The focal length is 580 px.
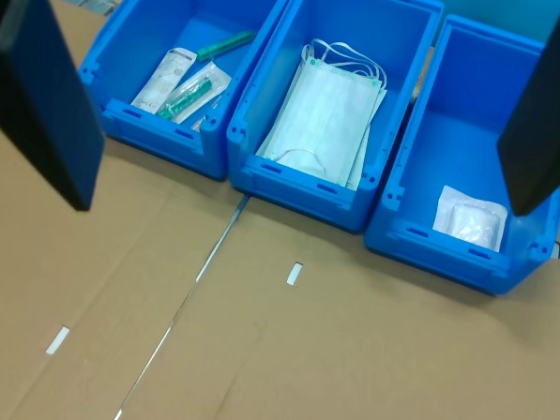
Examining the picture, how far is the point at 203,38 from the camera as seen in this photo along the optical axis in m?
0.742

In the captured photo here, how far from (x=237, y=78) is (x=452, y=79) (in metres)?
0.256

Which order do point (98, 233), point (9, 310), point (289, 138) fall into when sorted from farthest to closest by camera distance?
point (289, 138), point (98, 233), point (9, 310)

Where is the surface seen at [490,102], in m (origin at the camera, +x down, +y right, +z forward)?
(-0.124, 0.242, 0.671)

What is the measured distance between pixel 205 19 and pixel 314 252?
36.1 cm

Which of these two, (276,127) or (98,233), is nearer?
(98,233)

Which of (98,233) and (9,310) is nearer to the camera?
(9,310)

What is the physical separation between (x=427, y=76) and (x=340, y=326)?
0.258 m

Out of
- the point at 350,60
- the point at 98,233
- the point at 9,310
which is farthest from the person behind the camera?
the point at 350,60

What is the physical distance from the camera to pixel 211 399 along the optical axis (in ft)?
1.636

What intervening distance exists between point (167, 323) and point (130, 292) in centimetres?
4.8

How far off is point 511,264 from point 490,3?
33.1 centimetres

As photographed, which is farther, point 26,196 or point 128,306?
point 26,196

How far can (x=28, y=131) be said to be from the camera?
9.4cm

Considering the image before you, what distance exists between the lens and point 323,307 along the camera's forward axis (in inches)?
22.10

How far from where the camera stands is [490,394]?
0.530 meters

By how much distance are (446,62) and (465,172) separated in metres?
0.126

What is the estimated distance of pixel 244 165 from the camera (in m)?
0.575

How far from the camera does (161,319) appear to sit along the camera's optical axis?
53.6 cm

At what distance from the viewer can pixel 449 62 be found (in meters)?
0.643

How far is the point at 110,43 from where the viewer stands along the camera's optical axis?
0.590m

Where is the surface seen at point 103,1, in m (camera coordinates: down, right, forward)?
(-0.453, -0.381, 1.264)

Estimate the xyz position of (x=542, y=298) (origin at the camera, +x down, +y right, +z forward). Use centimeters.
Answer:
(9.0, 26.7, 59.5)
